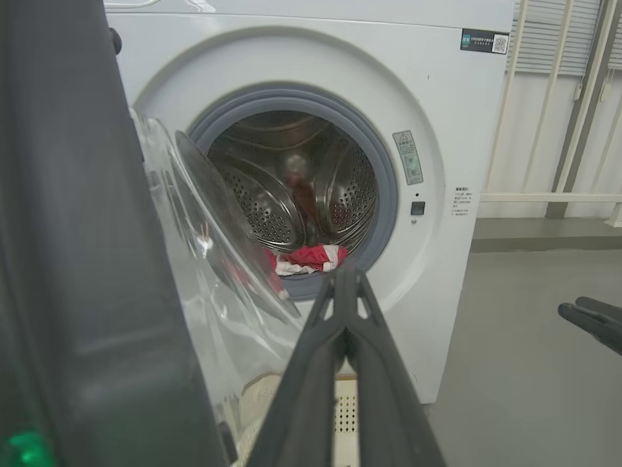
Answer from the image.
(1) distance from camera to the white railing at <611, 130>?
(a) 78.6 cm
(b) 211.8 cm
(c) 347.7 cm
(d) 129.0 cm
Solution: (d)
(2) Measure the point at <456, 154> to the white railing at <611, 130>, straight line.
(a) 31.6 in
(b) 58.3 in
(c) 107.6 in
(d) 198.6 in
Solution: (b)
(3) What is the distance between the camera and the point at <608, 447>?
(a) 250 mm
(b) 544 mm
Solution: (b)
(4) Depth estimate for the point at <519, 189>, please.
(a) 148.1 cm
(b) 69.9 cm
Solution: (a)
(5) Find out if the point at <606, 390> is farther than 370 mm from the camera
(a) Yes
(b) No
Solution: (a)
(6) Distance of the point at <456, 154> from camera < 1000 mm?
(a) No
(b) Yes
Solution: (b)
